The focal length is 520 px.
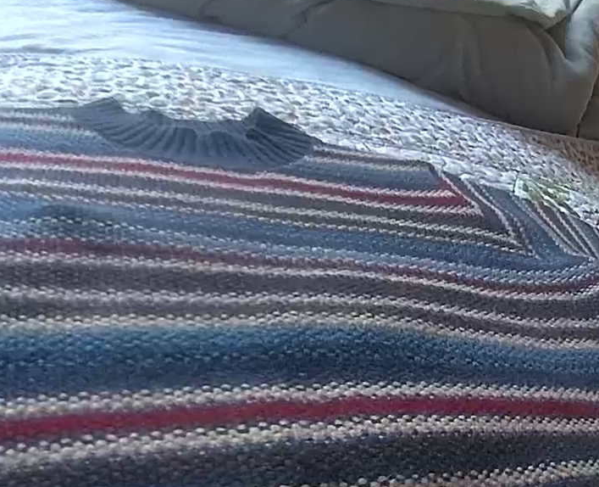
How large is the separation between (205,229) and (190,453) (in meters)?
0.137

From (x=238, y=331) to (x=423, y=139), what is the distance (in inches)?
15.95

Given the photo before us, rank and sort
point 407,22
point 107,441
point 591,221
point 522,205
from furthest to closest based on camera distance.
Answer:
point 407,22 > point 591,221 > point 522,205 > point 107,441

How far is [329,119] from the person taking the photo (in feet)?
1.694

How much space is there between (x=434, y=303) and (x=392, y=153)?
25.9cm

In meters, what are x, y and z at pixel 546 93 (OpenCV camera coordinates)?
(0.400, -0.264, 0.773)

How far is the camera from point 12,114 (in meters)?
0.326

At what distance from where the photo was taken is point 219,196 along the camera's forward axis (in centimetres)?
30.6

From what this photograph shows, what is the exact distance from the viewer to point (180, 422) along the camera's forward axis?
0.525ft

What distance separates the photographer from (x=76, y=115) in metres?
0.351

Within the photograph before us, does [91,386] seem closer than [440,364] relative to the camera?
Yes

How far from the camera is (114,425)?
0.496 feet

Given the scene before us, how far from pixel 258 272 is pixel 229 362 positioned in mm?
64

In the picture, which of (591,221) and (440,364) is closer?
(440,364)

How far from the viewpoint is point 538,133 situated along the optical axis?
0.751m

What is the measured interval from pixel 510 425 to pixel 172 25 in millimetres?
726

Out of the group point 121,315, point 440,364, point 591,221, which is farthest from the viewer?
point 591,221

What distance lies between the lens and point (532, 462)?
7.55 inches

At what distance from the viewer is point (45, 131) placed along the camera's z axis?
31.7cm

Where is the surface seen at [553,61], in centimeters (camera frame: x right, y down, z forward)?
(41.5, -32.5, 76.8)

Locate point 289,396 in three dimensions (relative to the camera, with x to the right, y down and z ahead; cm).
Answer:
(-0.4, 5.6, 18.5)

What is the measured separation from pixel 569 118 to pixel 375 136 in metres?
0.477

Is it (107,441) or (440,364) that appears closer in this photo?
(107,441)
